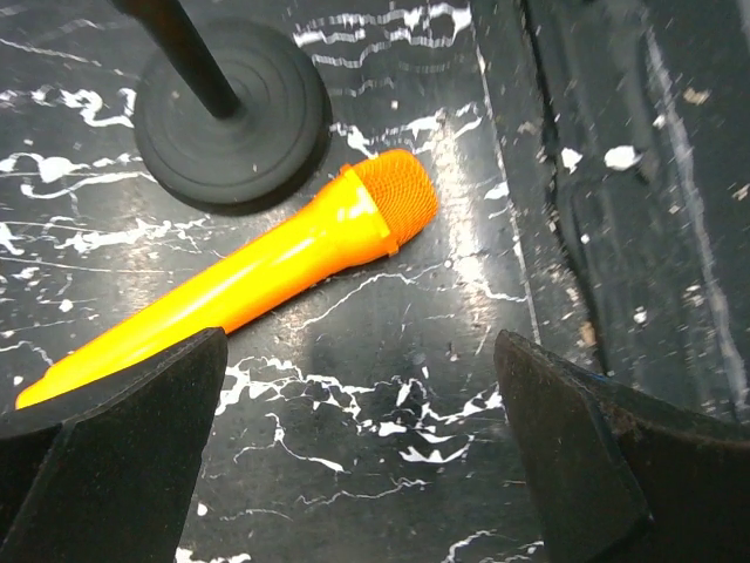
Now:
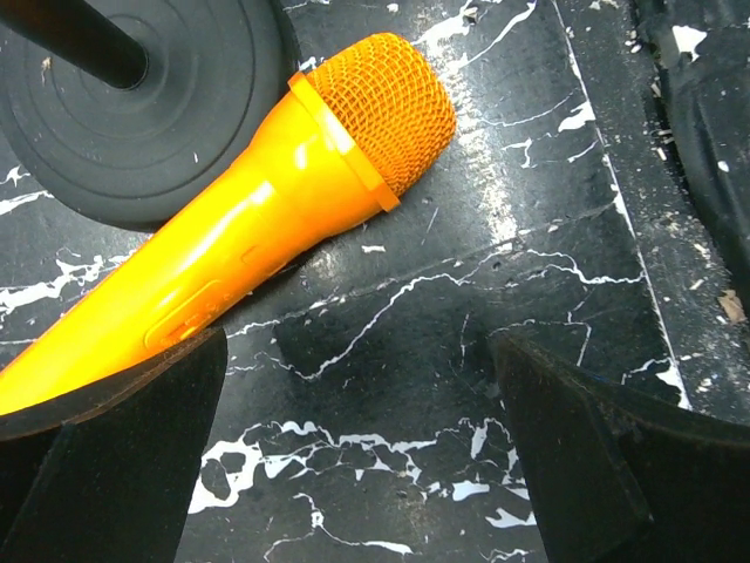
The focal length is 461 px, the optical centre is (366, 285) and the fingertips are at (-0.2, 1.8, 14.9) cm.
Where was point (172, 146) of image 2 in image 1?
[241, 158]
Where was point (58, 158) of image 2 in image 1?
[165, 151]
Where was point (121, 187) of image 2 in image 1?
[200, 176]
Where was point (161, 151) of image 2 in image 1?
[233, 160]
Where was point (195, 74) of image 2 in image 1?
[265, 119]
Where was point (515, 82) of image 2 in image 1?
[461, 163]
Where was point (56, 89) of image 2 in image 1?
[177, 111]
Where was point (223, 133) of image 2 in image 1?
[275, 157]
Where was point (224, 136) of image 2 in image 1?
[275, 159]
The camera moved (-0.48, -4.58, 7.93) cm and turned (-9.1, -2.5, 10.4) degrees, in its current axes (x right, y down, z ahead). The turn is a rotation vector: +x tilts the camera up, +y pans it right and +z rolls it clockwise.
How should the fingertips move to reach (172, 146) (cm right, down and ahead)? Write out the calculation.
Match in image 1: (241, 158)
Lens distortion: small
With the camera's turn undone = (241, 158) rotated by (9.1, 2.5, -10.4) degrees = (228, 102)
Disparity in x = 228 - 172 = 56 px
Pixels from centre = 228 - 366 = -138 px
Depth = (focal length * move right - pixels from centre * move ahead) / disparity = (461 * (-0.48) - (-138) * 7.93) / 56 = (-221.28 - (-1094.34)) / 56 = 873.06 / 56 = 15.6 cm
Right of the camera = (x - centre x) * depth / focal length = (172 - 366) * 15.6 / 461 = -6.6 cm
Down from the camera = (y - centre y) * depth / focal length = (146 - 285) * 15.6 / 461 = -4.7 cm
From the fingertips = (right, down, depth) - fingertips = (-6.6, -4.7, 15.6) - (-0.2, 1.8, 14.9) = (-6.4, -6.5, 0.7) cm
Between the fingers? no
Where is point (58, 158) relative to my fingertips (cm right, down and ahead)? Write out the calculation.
Match in image 1: (165, 151)
Lens distortion: small
With the camera's turn undone = (165, 151) rotated by (9.1, 2.5, -10.4) degrees = (150, 110)
Disparity in x = 150 - 58 = 92 px
Pixels from centre = 150 - 366 = -216 px
Depth = (focal length * move right - pixels from centre * move ahead) / disparity = (461 * (-0.48) - (-216) * 7.93) / 92 = (-221.28 - (-1712.88)) / 92 = 1491.6 / 92 = 16.2 cm
Right of the camera ~ -11.0 cm
Down from the camera ~ -4.5 cm
From the fingertips = (right, down, depth) - fingertips = (-11.0, -4.5, 16.2) - (-0.2, 1.8, 14.9) = (-10.8, -6.3, 1.3) cm
Between the fingers? no
